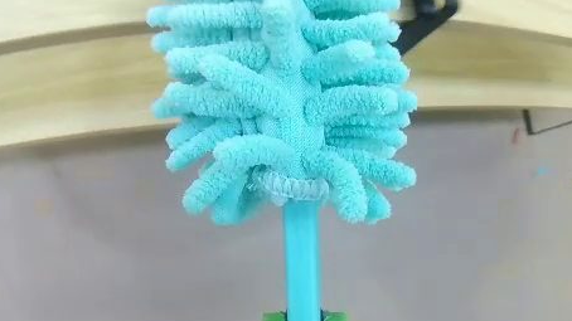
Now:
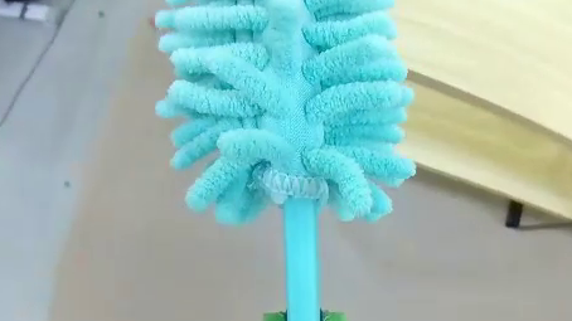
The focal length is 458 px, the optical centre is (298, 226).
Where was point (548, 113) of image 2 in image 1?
[25, 18]
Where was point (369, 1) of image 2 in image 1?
moved
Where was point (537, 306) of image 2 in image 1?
[357, 224]
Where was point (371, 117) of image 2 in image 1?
moved
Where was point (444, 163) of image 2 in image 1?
[99, 121]
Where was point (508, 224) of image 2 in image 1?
hidden
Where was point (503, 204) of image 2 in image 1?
hidden
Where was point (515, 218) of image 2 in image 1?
hidden
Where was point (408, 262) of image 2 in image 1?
[171, 236]
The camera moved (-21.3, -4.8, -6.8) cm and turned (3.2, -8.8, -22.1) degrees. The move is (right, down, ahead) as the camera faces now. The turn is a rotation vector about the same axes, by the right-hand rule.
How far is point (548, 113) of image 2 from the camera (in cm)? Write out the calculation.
Same point in image 1: (25, 18)
Lens distortion: too large to triangulate
Depth by eye ≈ 25.4 cm
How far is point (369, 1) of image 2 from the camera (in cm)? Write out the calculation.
Same point in image 1: it moved, so can't triangulate
Depth by eye ≈ 11.7 cm
